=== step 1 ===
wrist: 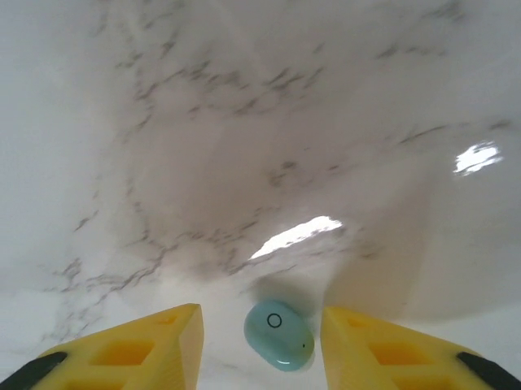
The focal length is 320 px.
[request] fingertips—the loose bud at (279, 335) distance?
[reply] 0.3 inches
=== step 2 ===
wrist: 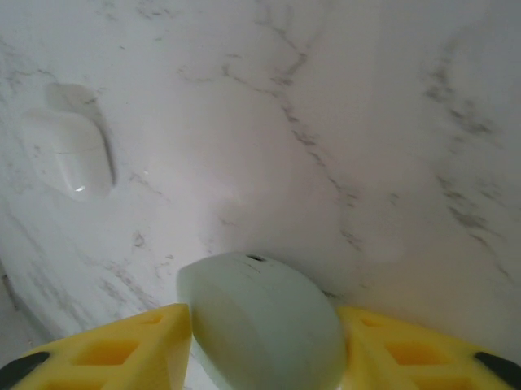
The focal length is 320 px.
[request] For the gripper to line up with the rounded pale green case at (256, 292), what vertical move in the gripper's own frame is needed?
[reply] up 0.6 inches
